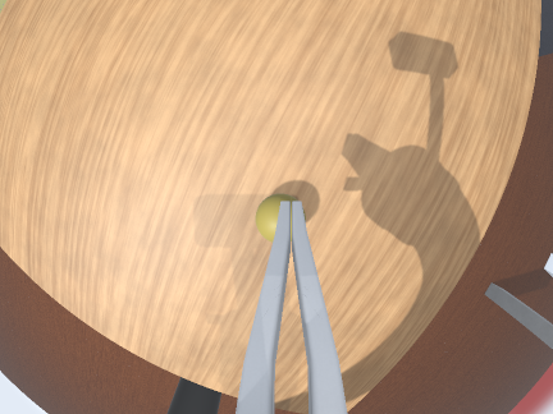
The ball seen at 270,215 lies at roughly 20 cm from the camera.
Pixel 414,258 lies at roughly 25 cm from the camera.
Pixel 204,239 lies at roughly 25 cm from the camera.
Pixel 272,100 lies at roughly 22 cm from the camera.
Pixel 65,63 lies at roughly 20 cm from the camera.
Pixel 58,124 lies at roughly 22 cm from the camera.
